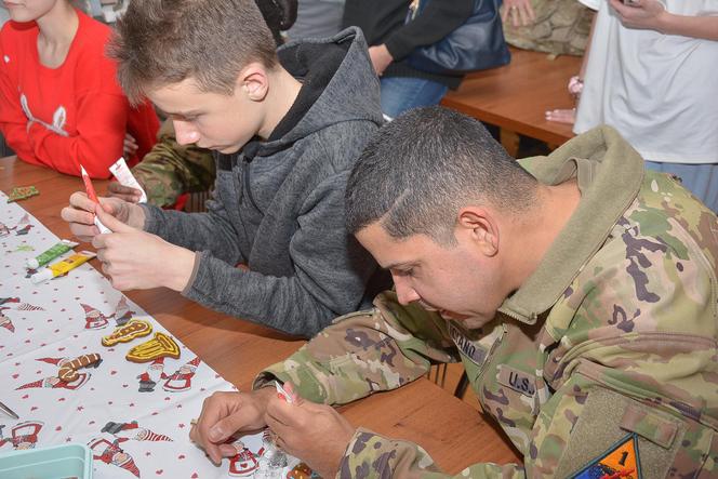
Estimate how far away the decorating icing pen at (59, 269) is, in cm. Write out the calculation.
Edges: (33, 282), (92, 252)
Real size across the view ≈ 14.9 cm
Size in the image = √((92 - 33)² + (282 - 252)²) = 66 px
Focal length ≈ 700 px
Distance = focal length · real size / size in the image = 700 · 14.9 / 66 = 158.0 cm
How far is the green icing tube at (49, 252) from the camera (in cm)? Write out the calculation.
Edges: (27, 268), (72, 241)
Real size across the view ≈ 11.9 cm
Size in the image = √((72 - 27)² + (268 - 241)²) = 52 px
Distance = focal length · real size / size in the image = 700 · 11.9 / 52 = 160.2 cm
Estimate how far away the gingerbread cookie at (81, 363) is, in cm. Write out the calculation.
Edges: (60, 381), (99, 354)
Real size across the view ≈ 8.6 cm
Size in the image = √((99 - 60)² + (381 - 354)²) = 47 px
Distance = focal length · real size / size in the image = 700 · 8.6 / 47 = 128.1 cm
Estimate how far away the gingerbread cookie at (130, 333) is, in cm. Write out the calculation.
Edges: (101, 342), (152, 325)
Real size across the view ≈ 10.4 cm
Size in the image = √((152 - 101)² + (342 - 325)²) = 54 px
Distance = focal length · real size / size in the image = 700 · 10.4 / 54 = 134.8 cm
